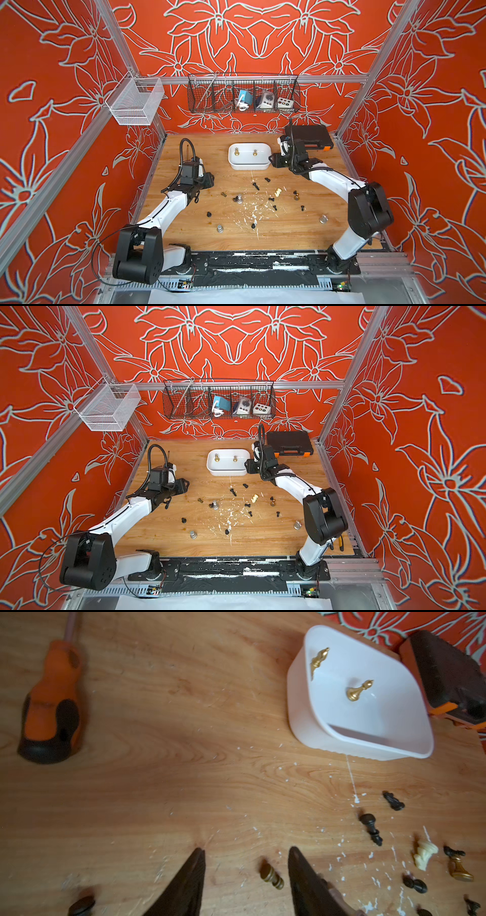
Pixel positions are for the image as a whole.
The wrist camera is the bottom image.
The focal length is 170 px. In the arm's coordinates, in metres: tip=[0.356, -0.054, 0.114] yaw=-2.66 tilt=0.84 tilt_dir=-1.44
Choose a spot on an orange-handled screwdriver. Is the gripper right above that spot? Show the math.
Orange-handled screwdriver: at (52, 701)
Going straight down, the gripper lands at: (213, 836)
Gap right in the image ≈ -0.142 m
Gap up in the image ≈ 0.104 m
Image right, in the arm's axes = (cos(yaw), sin(yaw)) = (cos(-2.66), sin(-2.66)) = (-0.886, -0.463)
Image up, in the arm's axes = (-sin(yaw), cos(yaw)) = (0.463, -0.886)
Move = gap right * image right + gap up * image up = -0.142 * (-0.886, -0.463) + 0.104 * (0.463, -0.886) = (0.174, -0.026) m
New position = tip + move = (0.356, -0.054) + (0.174, -0.026) = (0.530, -0.080) m
Length of the move = sqrt(0.174^2 + (-0.026)^2) = 0.176 m
Lined up (within 0.02 m)? 0.176 >= 0.02, so no
